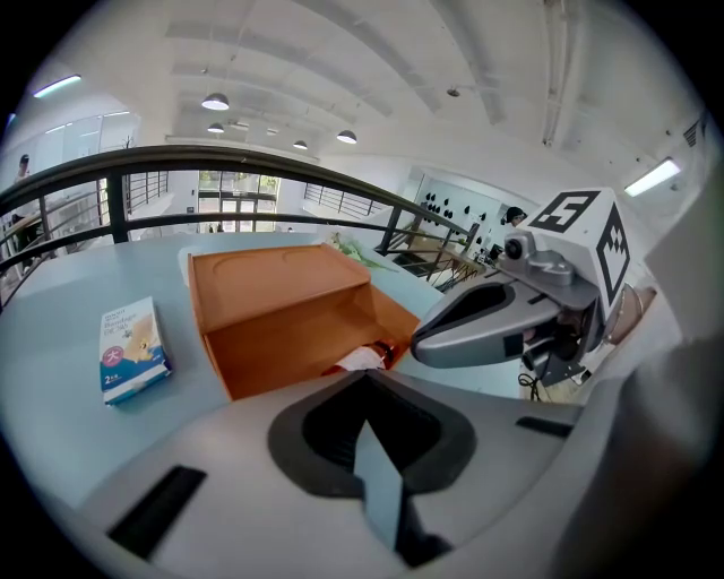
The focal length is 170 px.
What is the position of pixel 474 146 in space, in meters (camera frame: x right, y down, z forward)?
(2.613, -3.368, 2.832)

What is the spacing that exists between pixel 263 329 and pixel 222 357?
5.4cm

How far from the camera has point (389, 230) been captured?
3.906 ft

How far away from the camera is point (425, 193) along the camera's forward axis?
5.576 meters

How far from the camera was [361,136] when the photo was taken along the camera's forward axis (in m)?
4.085

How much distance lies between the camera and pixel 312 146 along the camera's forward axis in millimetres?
4477

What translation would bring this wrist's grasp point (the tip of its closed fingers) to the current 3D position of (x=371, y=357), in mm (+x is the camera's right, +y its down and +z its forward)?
(2, 18, 63)

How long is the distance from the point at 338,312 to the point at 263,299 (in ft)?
0.435

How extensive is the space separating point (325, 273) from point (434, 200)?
266.26 inches

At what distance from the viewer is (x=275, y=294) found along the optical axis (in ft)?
0.605

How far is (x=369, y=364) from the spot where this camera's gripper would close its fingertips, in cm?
6.0

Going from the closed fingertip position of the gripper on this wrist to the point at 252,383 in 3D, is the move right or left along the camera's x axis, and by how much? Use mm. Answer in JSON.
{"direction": "left", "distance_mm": 121}

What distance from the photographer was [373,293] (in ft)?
0.930

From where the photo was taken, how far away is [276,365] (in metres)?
0.174

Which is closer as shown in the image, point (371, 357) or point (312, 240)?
point (371, 357)

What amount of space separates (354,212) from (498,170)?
12.822ft

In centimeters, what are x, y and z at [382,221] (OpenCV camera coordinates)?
(43.6, -147.3, 343.7)

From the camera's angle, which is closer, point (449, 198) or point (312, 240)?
point (312, 240)

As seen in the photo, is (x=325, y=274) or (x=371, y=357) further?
(x=325, y=274)

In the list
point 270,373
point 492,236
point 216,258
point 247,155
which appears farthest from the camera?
point 492,236

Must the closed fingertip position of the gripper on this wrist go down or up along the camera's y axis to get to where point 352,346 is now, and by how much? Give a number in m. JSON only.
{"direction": "down", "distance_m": 0.027}

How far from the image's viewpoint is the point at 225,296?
0.494ft

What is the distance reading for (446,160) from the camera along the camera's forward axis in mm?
3350

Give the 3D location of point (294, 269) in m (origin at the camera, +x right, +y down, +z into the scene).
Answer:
(-0.099, -0.031, 0.239)

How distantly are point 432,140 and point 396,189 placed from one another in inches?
65.88

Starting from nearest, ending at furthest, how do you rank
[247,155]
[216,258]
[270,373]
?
[270,373] → [216,258] → [247,155]
